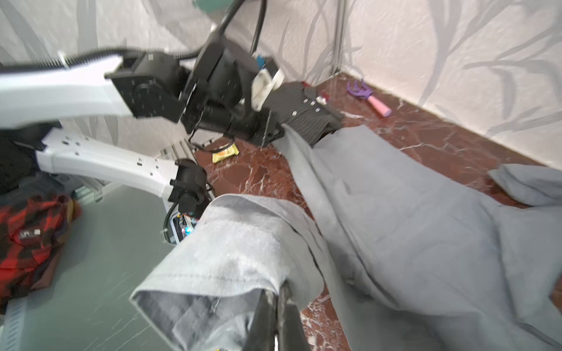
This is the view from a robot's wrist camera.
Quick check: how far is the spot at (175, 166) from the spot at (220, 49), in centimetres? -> 26.0 cm.
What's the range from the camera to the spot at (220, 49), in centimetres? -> 23.1 cm.
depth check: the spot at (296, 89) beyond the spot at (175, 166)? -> Yep.
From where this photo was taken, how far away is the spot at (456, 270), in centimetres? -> 37.2 cm.
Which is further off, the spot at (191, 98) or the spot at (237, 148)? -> The spot at (237, 148).
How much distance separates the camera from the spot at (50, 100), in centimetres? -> 24.2 cm.
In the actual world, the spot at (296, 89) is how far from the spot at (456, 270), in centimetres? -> 61.3 cm.
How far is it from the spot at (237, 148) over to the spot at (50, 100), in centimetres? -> 44.8 cm.
